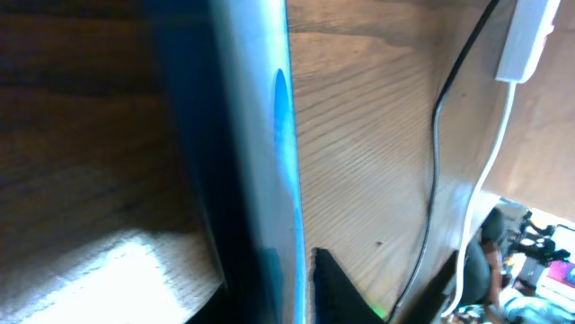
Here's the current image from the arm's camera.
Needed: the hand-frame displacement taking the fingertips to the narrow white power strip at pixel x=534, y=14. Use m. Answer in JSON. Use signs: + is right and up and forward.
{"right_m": 0.226, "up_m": 0.077, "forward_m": 0.230}
